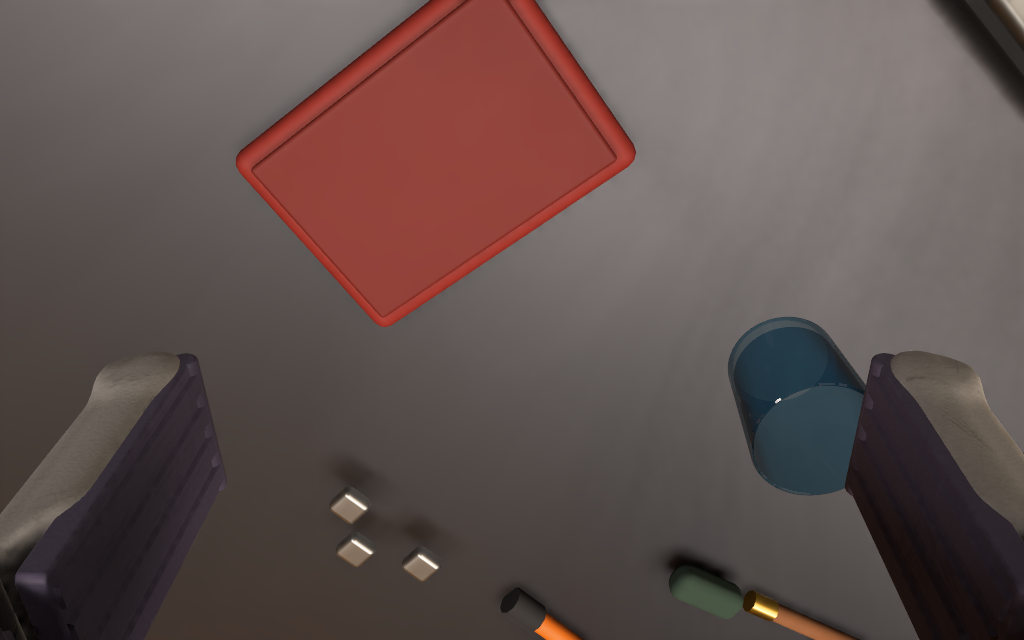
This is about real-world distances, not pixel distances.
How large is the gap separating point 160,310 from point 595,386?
20.7 centimetres

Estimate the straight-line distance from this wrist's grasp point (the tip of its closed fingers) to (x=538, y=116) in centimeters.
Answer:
23.8

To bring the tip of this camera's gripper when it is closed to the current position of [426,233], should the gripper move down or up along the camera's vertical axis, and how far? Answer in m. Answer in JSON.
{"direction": "up", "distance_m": 0.051}

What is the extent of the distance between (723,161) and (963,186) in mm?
103

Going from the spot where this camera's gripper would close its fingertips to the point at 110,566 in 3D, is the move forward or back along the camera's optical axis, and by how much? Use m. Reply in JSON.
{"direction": "back", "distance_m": 0.030}

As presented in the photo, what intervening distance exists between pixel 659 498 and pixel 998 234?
7.90 inches

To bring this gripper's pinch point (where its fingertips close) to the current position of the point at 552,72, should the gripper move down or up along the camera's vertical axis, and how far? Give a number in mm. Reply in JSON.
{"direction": "up", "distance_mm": 110}

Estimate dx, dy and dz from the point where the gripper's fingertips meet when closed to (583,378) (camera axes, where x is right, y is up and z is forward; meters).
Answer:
(0.031, -0.013, 0.294)

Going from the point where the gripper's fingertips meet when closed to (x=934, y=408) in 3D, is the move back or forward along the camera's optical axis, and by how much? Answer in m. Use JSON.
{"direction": "back", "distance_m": 0.022}

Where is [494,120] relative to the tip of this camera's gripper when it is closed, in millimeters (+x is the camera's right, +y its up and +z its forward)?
(-10, 94, 219)

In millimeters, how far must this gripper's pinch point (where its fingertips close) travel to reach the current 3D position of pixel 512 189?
242

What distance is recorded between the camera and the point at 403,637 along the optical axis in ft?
1.68

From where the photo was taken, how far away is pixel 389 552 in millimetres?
482

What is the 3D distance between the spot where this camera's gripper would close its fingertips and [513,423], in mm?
309

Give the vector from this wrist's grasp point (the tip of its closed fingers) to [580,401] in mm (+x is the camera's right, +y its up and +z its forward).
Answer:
(30, -25, 300)

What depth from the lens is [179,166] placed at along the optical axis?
384 mm

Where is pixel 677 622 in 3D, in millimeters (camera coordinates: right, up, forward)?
(93, -169, 502)

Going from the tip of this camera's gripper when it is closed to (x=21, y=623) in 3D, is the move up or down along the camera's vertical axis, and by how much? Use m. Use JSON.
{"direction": "down", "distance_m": 0.020}

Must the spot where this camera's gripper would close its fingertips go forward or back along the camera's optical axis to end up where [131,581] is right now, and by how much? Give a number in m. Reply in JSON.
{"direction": "back", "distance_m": 0.025}

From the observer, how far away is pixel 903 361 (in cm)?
12.2
